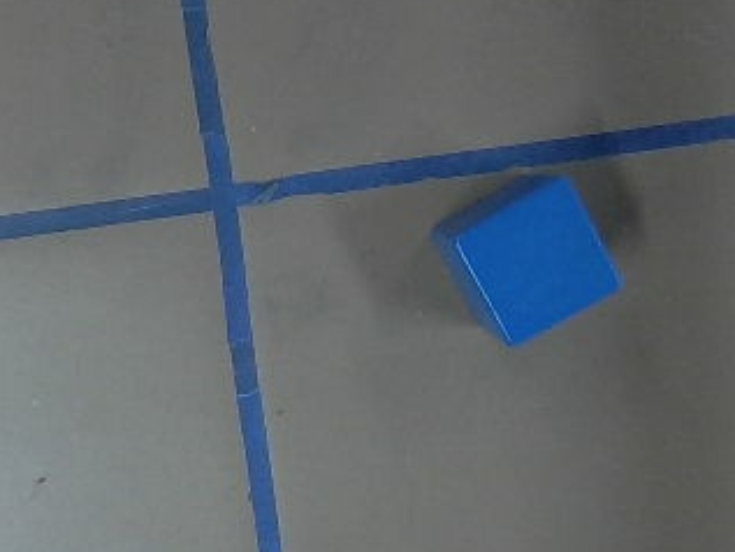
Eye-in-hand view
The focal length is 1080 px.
**How far does the spot at pixel [462, 233] lie from the point of view of this shot? (in centimetres)**
41.3 centimeters

**Give the depth of the spot at pixel [416, 390] relative to the camera. (in centimetres)**
46.6 centimeters

**Estimate depth: the spot at pixel [295, 59]. (in centimetres)**
44.6 centimeters

**The spot at pixel [45, 539] is less than 22 centimeters from camera, true? Return a boolean.**
false

**If I drew a straight line from the spot at pixel [117, 272] to the spot at pixel [462, 233], how long would it be? (in centimetres)**
14.4 centimeters

**Please tell me the depth of the spot at pixel [89, 126] as seen from the camera. (in centimetres)**
43.7 centimeters

**Tell me the distance from the viewpoint to the spot at pixel [124, 416]. (in centimetres)**
45.1 centimeters

**The spot at pixel [117, 272] is how far from the camera? (in centimetres)**
44.5 centimeters

